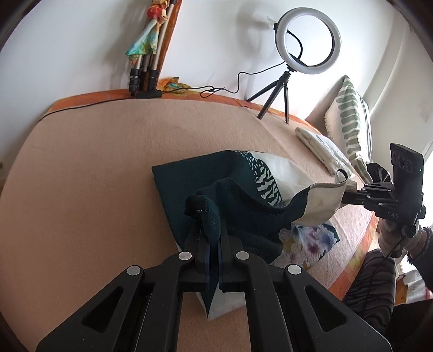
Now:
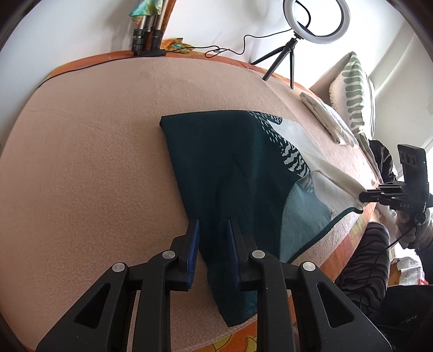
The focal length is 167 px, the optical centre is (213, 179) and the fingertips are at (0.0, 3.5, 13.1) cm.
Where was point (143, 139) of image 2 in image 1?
[136, 192]
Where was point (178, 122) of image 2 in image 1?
[168, 170]
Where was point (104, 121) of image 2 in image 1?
[99, 171]
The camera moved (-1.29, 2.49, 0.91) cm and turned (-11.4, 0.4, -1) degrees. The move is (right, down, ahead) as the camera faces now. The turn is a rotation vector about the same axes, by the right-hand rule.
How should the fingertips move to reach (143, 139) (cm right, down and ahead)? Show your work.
In image 1: (136, 192)
Lens distortion: too large to triangulate
Estimated depth ~ 17.8 cm
Right of the camera ~ -8.1 cm
Down from the camera ~ -4.7 cm
Offset = (right, down, depth) - fingertips = (-8.1, -4.7, 17.8) - (0.0, 3.5, 13.1) = (-8.1, -8.2, 4.7) cm
Between the fingers? no
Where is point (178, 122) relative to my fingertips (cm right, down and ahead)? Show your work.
In image 1: (168, 170)
Lens distortion: too large to triangulate
Estimated depth ~ 18.6 cm
Right of the camera ~ -4.1 cm
Down from the camera ~ -6.7 cm
Offset = (right, down, depth) - fingertips = (-4.1, -6.7, 18.6) - (0.0, 3.5, 13.1) = (-4.1, -10.2, 5.5) cm
Between the fingers? no
